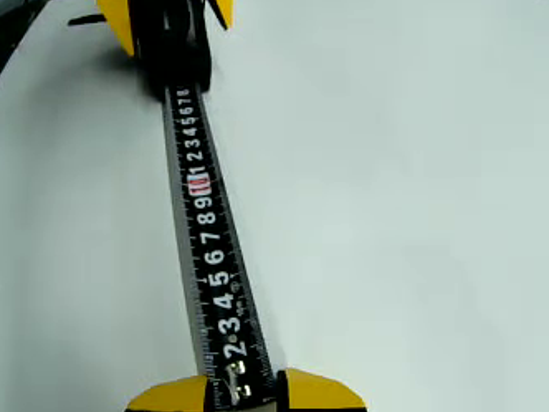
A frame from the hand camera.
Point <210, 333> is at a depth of 124 millimetres.
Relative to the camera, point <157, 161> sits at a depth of 190 millimetres.
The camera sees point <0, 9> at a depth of 701 millimetres.
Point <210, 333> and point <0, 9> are 1192 millimetres apart.
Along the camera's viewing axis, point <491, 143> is 209 millimetres out.
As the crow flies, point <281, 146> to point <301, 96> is 49 millimetres.
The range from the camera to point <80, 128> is 208 millimetres.
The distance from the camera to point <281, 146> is 197 millimetres.
